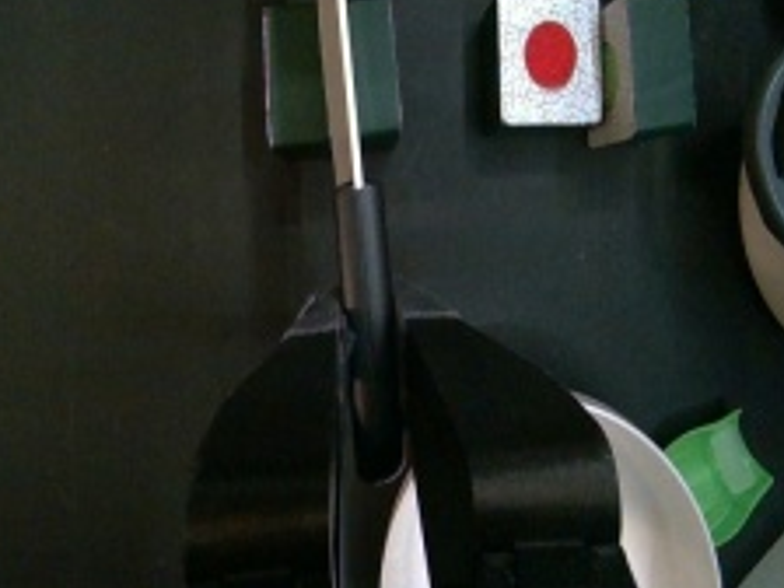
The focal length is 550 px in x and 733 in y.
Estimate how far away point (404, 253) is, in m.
0.236
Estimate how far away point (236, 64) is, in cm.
23.9
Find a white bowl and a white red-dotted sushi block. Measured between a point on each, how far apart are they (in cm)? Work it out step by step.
White bowl: pixel (670, 547), depth ≈ 22.1 cm
White red-dotted sushi block: pixel (547, 40), depth ≈ 21.3 cm
Offset across the image ≈ 16.1 cm
Depth offset = 22.1 - 21.3 = 0.8 cm
Total distance = √(offset across the image² + depth offset²) = √(16.1² + 0.8²) = 16.1 cm
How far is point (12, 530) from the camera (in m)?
0.236
